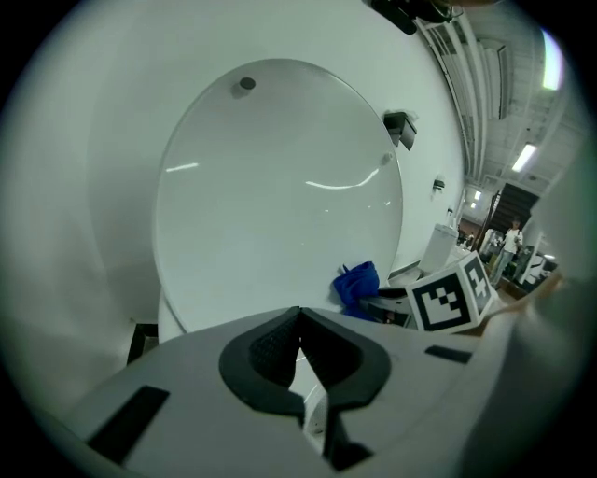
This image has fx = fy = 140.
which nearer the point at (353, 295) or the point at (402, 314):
point at (402, 314)
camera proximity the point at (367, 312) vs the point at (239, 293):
point at (239, 293)
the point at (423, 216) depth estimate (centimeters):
116.7
